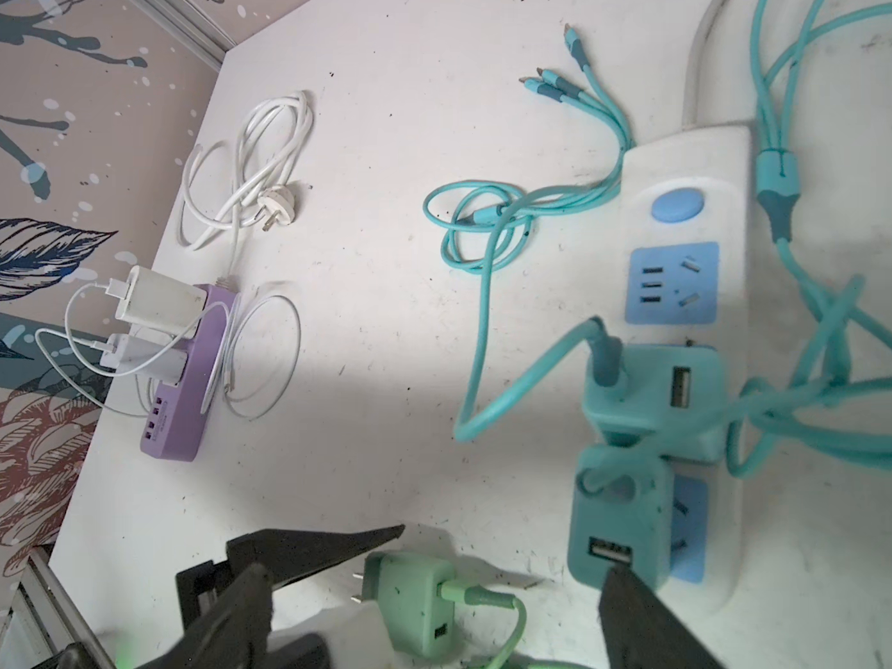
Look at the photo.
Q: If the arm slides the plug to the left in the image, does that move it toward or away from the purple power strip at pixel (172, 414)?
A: toward
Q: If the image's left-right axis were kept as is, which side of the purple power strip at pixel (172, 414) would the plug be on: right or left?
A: right
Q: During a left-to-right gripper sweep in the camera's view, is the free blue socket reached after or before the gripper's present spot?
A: after
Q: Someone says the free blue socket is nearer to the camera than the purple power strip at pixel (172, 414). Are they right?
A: yes
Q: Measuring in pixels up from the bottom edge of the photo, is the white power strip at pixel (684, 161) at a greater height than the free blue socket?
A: yes
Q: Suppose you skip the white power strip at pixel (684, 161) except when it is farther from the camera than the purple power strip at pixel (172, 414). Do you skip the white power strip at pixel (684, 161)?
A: yes
